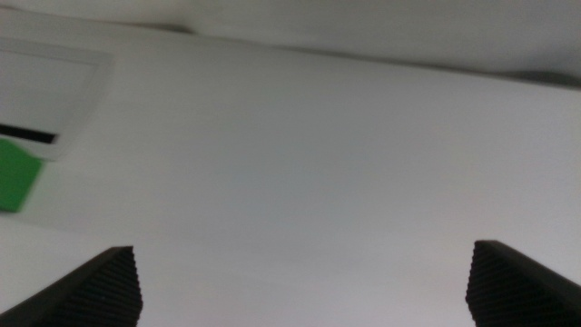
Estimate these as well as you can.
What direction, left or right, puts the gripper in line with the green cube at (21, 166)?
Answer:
left
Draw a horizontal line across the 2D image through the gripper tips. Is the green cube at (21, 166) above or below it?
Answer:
above
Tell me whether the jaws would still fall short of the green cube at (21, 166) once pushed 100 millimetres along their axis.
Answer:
yes
